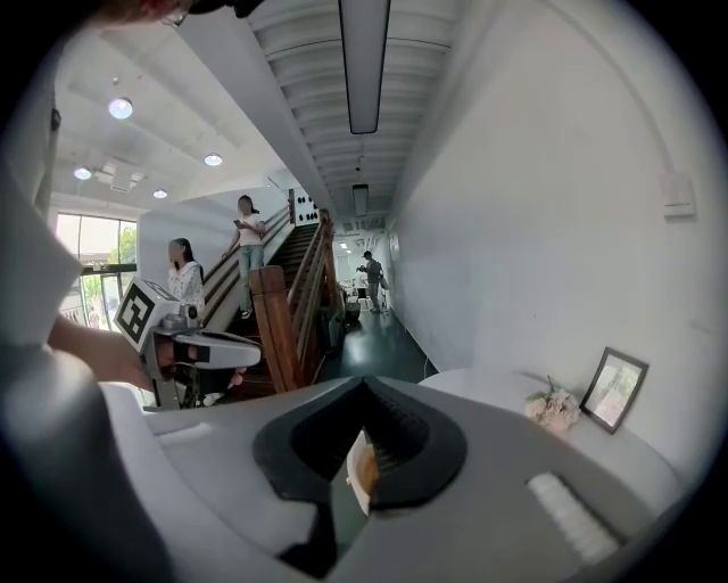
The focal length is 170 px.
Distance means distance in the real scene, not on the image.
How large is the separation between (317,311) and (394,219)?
2.336 meters

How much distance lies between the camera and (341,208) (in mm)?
3625

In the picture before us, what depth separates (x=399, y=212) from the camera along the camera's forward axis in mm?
2768

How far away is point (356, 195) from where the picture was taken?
2.280 m

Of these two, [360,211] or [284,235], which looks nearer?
[360,211]

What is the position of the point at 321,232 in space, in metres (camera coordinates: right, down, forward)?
(-0.706, -1.005, 2.785)

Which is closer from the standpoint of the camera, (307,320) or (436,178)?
(436,178)

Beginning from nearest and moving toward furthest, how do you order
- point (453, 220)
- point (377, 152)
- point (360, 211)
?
point (453, 220)
point (377, 152)
point (360, 211)

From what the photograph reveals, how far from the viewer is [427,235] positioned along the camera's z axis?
172.2cm

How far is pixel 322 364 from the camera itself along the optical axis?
88.06 inches

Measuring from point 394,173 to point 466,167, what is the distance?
1.849 meters

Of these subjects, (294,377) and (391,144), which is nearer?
(294,377)

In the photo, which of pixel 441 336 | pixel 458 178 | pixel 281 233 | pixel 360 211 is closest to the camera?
pixel 458 178

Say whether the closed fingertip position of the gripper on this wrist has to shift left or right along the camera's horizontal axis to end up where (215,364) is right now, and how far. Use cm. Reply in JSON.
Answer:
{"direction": "left", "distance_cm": 16.1}

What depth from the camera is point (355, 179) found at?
7.990ft

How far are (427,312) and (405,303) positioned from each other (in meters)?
1.118

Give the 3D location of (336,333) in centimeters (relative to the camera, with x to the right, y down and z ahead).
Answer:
(-42.7, 65.0, 267.2)

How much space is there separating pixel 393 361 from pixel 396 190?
2.802m

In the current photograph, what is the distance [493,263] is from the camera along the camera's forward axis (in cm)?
80.4

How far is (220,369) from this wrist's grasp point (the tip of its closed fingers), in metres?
0.190

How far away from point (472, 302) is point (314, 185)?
239.1 centimetres

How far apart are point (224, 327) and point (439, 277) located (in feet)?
9.193

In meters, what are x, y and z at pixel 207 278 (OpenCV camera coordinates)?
(-2.090, -0.186, 1.849)

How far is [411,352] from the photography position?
2.404 metres

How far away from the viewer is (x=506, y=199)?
619mm

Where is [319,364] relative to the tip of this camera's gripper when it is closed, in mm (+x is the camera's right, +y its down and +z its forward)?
(-574, 909, 2033)

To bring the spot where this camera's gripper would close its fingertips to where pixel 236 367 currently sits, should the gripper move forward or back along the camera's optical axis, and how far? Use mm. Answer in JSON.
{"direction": "forward", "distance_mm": 58}
